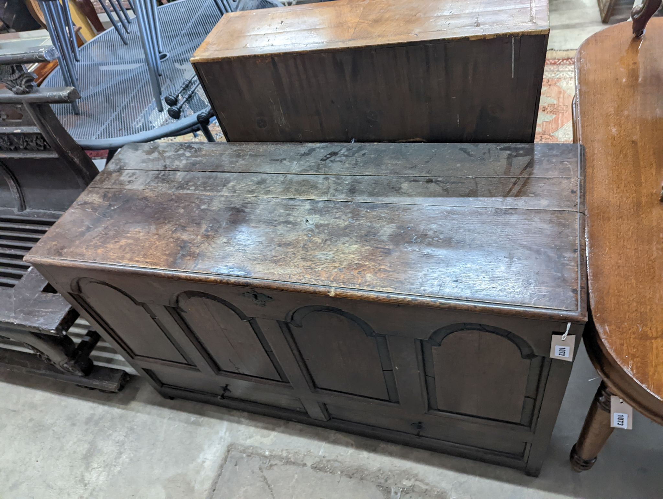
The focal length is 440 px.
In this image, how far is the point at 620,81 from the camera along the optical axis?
142 cm

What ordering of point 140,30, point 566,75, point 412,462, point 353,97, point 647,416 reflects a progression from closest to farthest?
point 647,416
point 353,97
point 412,462
point 140,30
point 566,75

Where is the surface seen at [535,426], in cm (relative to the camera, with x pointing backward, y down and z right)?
(-117, 47, 54)

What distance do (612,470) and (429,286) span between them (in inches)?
40.0

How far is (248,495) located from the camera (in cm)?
151

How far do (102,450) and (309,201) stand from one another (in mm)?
1345

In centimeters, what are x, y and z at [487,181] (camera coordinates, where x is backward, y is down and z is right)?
(-108, -17, 38)

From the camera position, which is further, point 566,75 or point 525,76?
point 566,75

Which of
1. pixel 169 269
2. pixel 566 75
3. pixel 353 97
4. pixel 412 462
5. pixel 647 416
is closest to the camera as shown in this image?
pixel 647 416

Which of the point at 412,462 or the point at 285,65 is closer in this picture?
the point at 285,65

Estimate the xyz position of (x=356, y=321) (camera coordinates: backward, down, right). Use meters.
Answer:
(-1.04, 0.17, 0.06)

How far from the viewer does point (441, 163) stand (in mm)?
1148

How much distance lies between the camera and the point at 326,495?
1470mm

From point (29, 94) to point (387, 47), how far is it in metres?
1.25

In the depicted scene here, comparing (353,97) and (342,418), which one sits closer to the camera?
(353,97)

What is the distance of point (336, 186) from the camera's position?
117cm

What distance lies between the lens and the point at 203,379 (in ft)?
5.23

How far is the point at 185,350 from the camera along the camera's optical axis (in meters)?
1.43

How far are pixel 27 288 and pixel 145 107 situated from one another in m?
1.14

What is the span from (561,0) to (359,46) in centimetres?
319

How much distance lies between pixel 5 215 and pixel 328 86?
1.63 meters

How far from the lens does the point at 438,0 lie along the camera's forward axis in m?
1.21

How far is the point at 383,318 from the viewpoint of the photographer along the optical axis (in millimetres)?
982
